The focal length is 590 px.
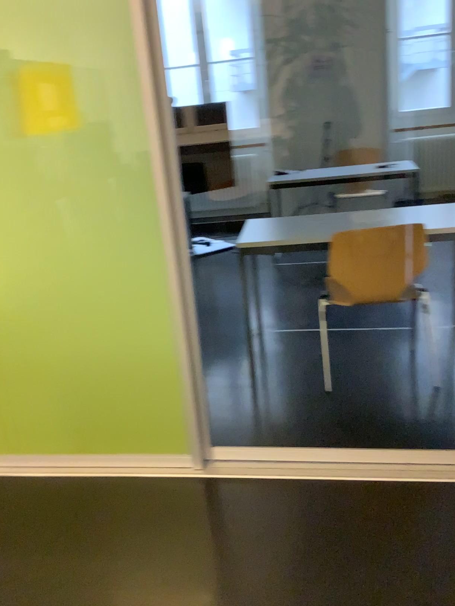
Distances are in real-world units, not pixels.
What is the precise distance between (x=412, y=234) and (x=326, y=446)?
1090 mm

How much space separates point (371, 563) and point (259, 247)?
1.67 metres

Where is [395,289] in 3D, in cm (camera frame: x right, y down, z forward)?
(79, -6, 282)

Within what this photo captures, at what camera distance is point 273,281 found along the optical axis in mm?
4688

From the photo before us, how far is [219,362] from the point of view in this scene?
341cm

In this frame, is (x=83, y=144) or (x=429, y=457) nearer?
(x=83, y=144)

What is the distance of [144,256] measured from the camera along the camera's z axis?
217cm

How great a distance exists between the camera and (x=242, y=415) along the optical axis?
9.13 ft

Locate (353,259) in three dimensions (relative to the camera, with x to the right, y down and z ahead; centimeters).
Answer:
(59, -20, 277)

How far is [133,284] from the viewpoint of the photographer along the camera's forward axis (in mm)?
2208

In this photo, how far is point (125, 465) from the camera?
244cm

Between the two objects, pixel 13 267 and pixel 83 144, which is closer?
pixel 83 144

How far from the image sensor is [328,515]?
6.87ft

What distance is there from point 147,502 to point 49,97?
59.4 inches

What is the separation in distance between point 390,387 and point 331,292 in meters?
0.55

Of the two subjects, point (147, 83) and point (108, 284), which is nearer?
point (147, 83)

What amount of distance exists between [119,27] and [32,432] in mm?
1620

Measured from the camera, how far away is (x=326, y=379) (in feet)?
10.1

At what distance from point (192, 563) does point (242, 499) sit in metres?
0.35

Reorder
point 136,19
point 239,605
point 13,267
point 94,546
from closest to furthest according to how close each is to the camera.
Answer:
1. point 239,605
2. point 136,19
3. point 94,546
4. point 13,267

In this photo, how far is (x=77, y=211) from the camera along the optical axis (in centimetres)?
214

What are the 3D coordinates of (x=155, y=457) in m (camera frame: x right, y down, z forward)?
(-0.29, 0.63, 2.44)

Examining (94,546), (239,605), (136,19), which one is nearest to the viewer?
(239,605)
